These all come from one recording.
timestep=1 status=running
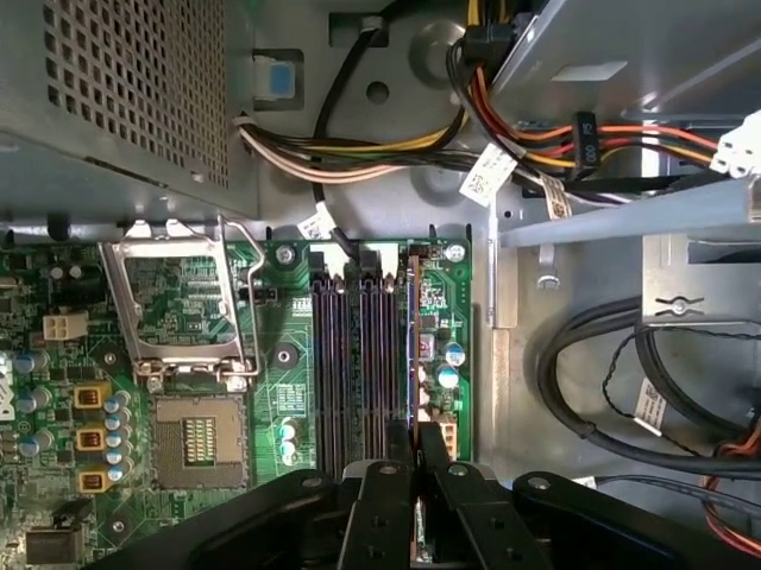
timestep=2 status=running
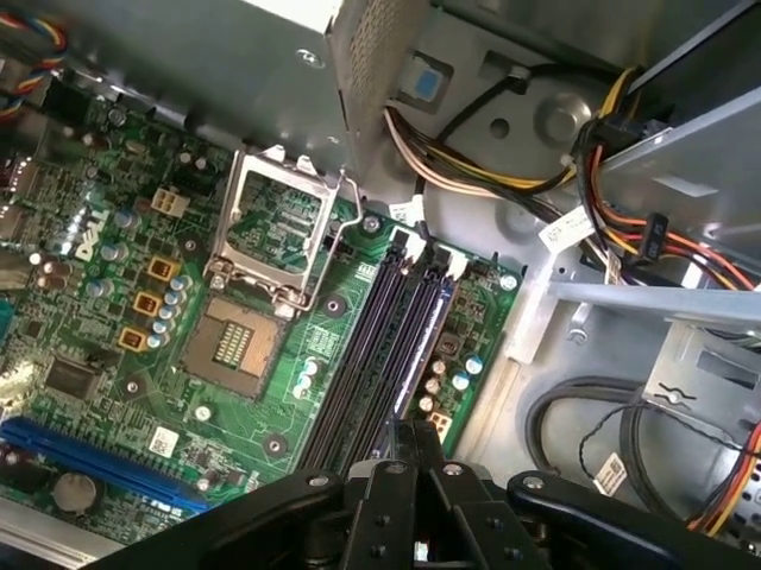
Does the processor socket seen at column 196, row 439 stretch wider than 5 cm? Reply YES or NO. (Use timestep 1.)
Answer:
NO
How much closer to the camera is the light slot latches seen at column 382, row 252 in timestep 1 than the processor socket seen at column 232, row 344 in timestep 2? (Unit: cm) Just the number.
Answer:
4.6
